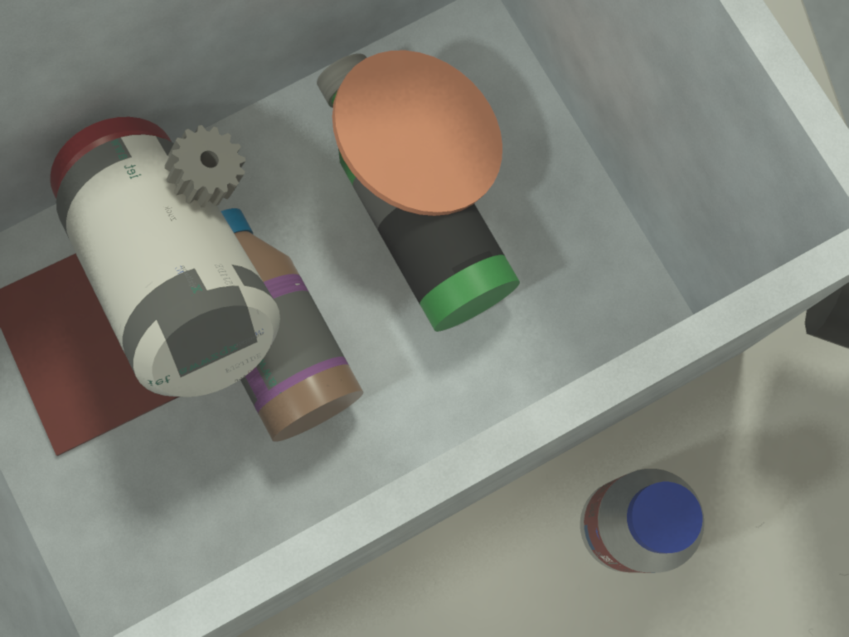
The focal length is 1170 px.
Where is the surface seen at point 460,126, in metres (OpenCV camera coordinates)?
(0.018, -0.097, 0.592)

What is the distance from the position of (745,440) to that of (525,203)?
0.17 m

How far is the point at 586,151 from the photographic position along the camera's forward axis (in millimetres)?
634

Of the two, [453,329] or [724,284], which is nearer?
[724,284]

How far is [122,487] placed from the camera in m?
0.59

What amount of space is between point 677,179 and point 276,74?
0.727 ft

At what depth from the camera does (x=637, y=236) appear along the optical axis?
2.049 feet

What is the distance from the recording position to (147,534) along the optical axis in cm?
59.0

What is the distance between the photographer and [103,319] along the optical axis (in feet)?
2.00

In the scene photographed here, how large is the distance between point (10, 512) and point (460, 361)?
0.778 ft

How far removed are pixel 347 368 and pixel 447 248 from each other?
77 millimetres

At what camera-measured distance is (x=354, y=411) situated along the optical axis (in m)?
0.60

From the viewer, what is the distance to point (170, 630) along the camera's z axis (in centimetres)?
37.1

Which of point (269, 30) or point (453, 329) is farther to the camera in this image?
point (453, 329)

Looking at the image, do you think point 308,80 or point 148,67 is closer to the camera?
point 148,67

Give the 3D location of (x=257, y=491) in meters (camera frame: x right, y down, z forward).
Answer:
(-0.085, 0.088, 0.595)

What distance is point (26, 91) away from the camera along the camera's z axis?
511 millimetres
